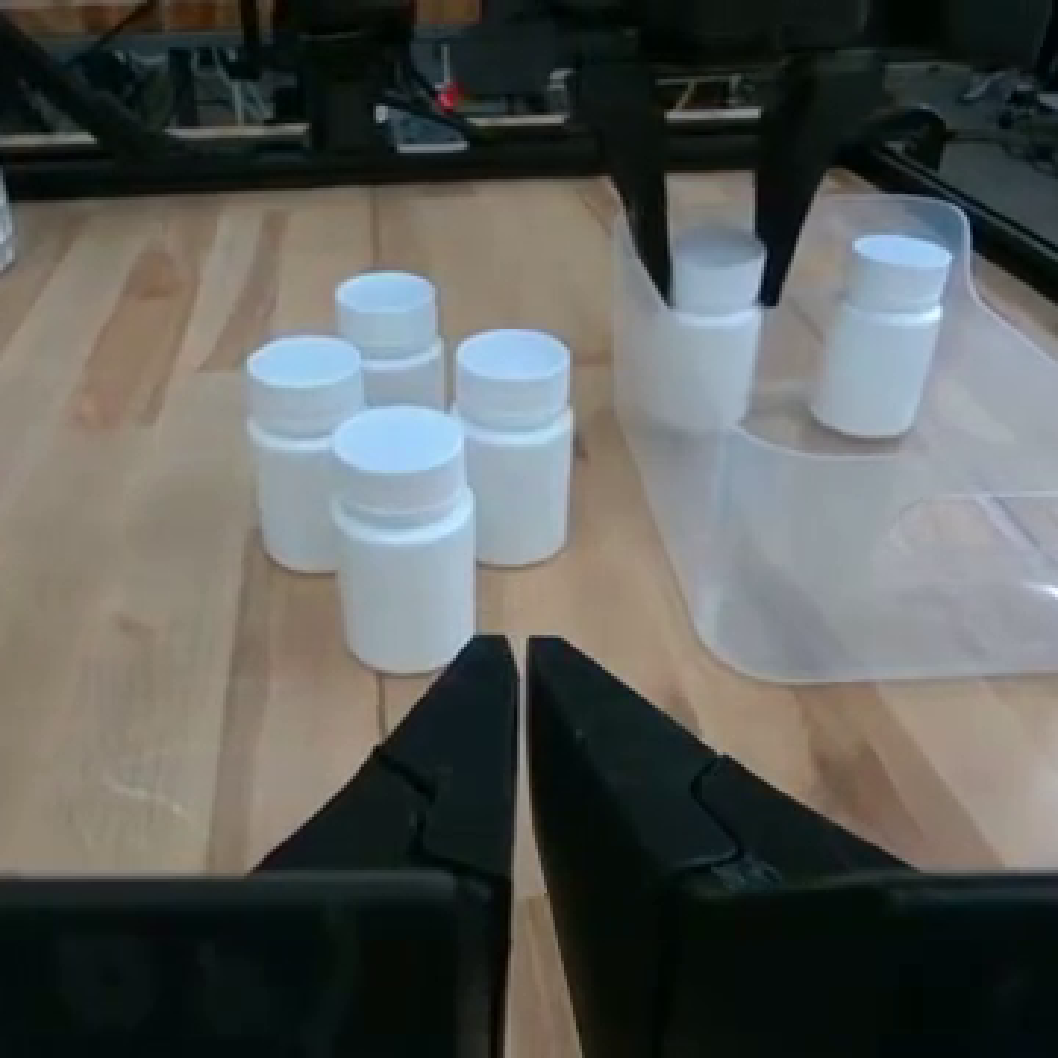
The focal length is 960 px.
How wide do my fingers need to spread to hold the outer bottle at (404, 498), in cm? 3.7 cm
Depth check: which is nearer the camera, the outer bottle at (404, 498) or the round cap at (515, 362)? the outer bottle
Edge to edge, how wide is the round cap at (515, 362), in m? 0.034 m
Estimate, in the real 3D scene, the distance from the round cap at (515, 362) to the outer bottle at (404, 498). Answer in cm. 6.8 cm
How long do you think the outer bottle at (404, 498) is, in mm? 78 mm
